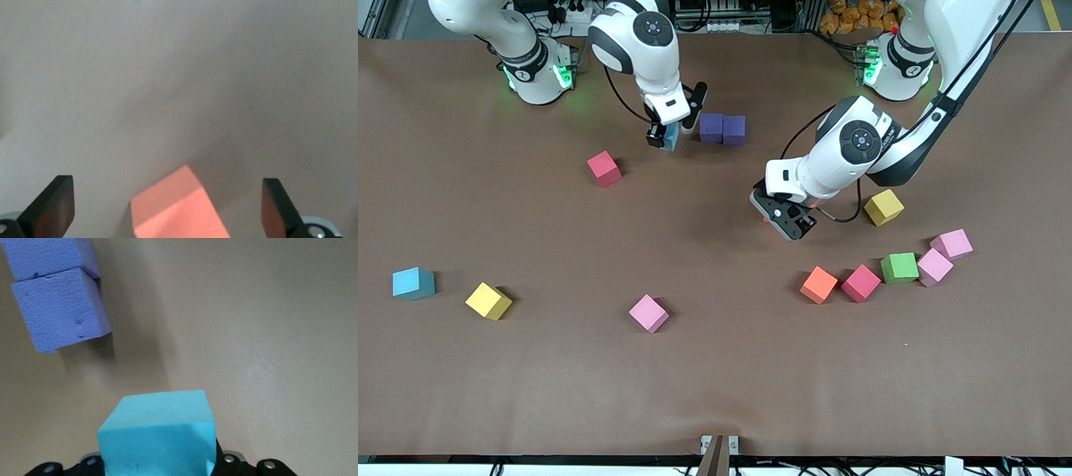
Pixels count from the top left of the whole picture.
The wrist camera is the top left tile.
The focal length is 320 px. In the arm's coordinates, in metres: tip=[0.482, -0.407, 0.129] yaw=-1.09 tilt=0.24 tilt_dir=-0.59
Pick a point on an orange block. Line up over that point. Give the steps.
Orange block: at (182, 216)
Where the gripper would land: (147, 144)
Error right in the image: about 0.020 m
Error up in the image: about -0.043 m
Image right, in the arm's axes = (cos(yaw), sin(yaw)) = (cos(-1.09), sin(-1.09)) = (0.462, -0.887)
Image up, in the arm's axes = (-sin(yaw), cos(yaw)) = (0.887, 0.462)
Move = error right * image right + error up * image up = 0.020 * (0.462, -0.887) + (-0.043) * (0.887, 0.462) = (-0.029, -0.038) m
Target = tip + move = (0.482, -0.407) + (-0.029, -0.038) = (0.453, -0.445) m
Distance to move = sqrt((-0.029)^2 + (-0.038)^2) = 0.048 m
Lined up before moving (within 0.02 m)? 0.048 >= 0.02, so no
